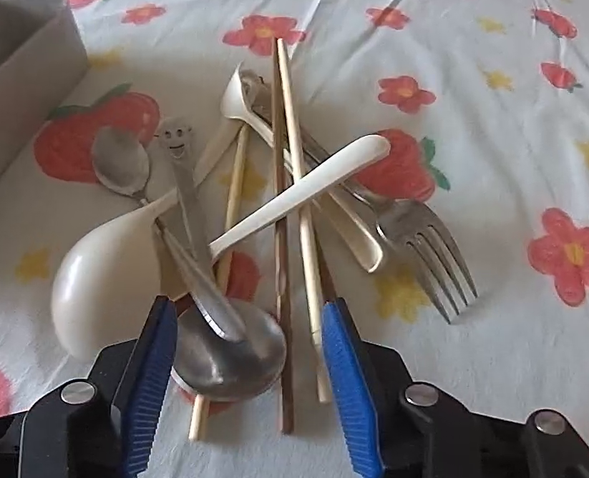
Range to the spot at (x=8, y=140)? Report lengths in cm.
21.4 cm
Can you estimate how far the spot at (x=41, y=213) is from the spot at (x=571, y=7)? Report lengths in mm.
506 mm
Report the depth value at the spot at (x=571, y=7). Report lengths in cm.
34.9 cm
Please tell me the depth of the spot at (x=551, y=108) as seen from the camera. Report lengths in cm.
25.5 cm
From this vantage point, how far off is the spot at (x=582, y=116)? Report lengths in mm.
253 mm
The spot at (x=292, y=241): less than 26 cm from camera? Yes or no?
Yes
